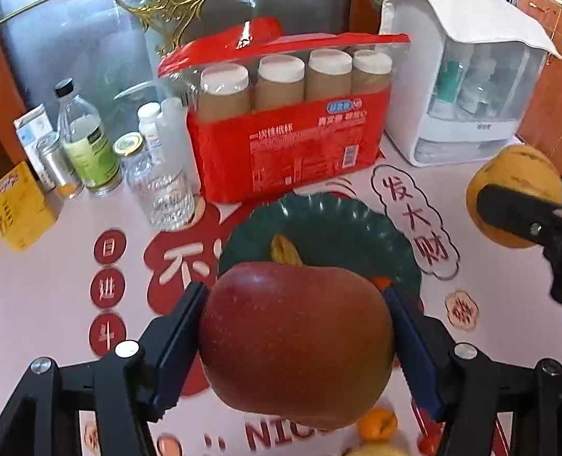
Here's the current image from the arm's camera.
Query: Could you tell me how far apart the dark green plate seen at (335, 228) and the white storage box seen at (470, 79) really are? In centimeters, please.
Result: approximately 31.0 centimetres
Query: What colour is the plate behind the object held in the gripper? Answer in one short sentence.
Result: The plate is dark green.
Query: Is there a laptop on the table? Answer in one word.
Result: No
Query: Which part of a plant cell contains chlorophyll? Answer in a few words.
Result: The chloroplasts
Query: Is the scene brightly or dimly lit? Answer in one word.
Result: Brightly
